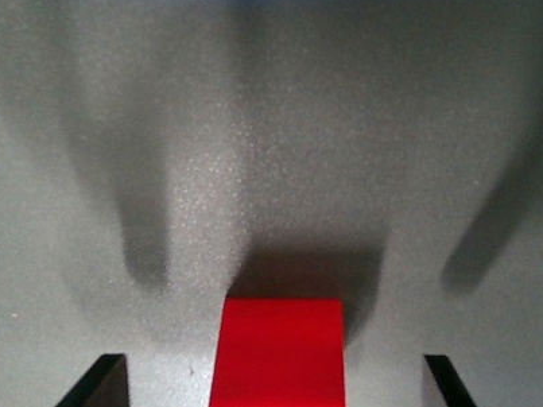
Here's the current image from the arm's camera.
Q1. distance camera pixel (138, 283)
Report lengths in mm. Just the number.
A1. 152

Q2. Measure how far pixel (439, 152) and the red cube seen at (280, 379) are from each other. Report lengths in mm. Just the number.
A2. 69

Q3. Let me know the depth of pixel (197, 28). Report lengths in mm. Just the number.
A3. 98

